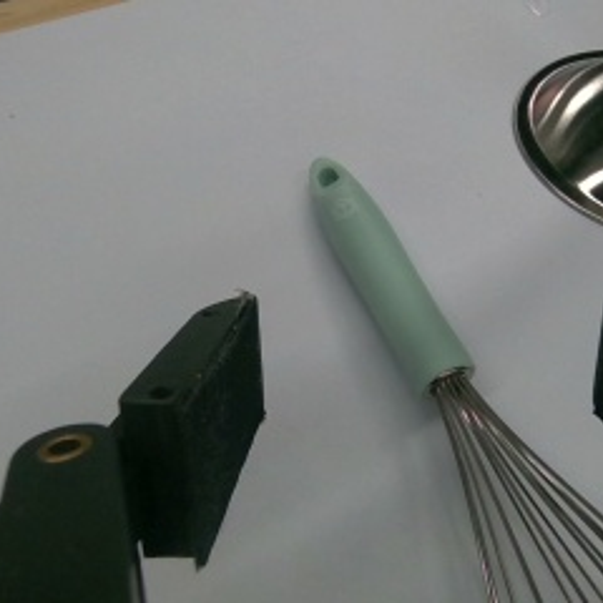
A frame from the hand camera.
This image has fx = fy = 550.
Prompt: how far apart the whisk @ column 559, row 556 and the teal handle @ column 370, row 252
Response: 4.8 inches

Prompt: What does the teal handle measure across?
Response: 0.9 inches

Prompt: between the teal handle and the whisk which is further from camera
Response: the teal handle

